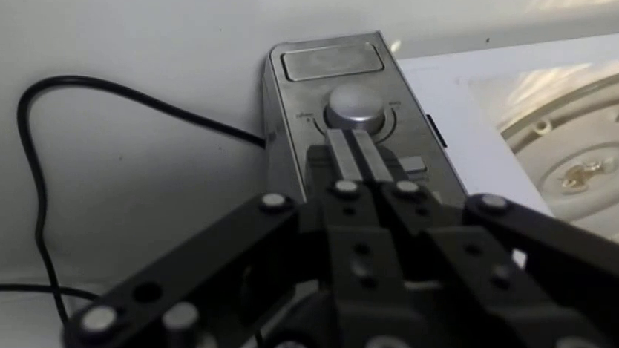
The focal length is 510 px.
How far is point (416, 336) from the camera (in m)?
0.074
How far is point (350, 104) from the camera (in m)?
0.275
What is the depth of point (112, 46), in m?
0.333
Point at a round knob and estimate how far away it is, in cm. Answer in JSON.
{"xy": [356, 106], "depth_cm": 27.3}
